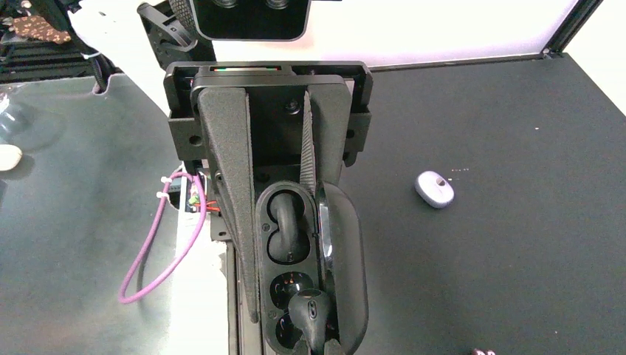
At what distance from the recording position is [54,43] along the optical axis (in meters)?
0.691

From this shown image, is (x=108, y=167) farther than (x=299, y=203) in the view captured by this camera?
Yes

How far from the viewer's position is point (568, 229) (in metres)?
0.486

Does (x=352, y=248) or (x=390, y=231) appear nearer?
(x=352, y=248)

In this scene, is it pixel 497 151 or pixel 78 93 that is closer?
pixel 497 151

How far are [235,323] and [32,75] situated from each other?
25.65 inches

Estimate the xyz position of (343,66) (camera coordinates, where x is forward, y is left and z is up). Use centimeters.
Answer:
(16.1, -1.7, 5.6)

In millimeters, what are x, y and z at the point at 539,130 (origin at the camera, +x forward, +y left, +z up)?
(595, -432, 90)

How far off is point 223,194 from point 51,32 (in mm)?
830

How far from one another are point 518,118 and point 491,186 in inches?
7.21

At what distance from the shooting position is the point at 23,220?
1.540 ft

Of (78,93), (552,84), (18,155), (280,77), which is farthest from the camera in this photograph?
(552,84)

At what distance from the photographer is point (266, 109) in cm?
14.7

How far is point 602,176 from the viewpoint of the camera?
0.542m

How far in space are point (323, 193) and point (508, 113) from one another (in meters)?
0.644

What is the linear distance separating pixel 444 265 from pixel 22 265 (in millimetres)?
585

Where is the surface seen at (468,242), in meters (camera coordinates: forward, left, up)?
(0.472, -0.236, -0.094)

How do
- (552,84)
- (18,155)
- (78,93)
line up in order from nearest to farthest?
1. (18,155)
2. (78,93)
3. (552,84)

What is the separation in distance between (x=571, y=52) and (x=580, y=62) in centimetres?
3.9

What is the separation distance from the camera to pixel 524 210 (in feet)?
1.648

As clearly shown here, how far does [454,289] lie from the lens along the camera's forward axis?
1.425 ft

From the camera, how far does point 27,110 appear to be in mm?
586

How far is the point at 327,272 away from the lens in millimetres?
113
